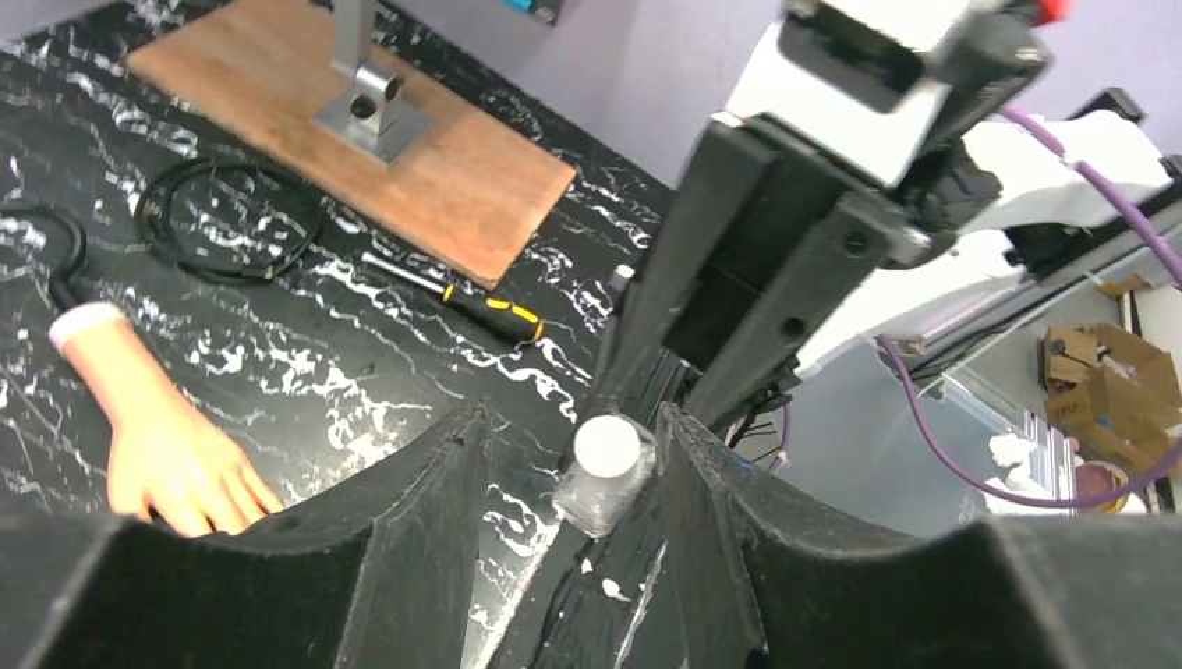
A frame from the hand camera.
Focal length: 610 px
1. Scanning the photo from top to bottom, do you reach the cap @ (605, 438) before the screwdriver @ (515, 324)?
no
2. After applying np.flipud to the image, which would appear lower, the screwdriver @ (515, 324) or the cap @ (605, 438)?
the screwdriver
